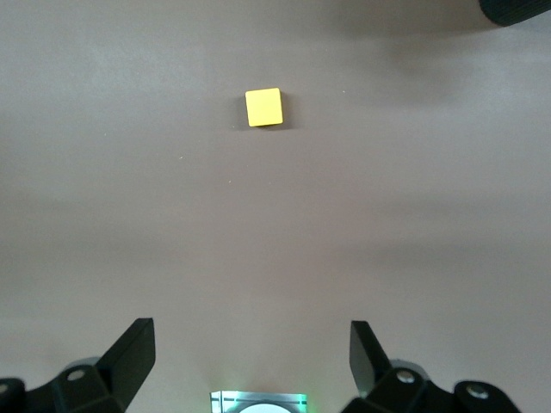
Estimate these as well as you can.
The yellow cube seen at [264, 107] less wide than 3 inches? Yes
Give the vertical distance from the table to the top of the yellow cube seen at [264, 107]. 2.0 inches
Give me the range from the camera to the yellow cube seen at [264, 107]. 19.1 inches
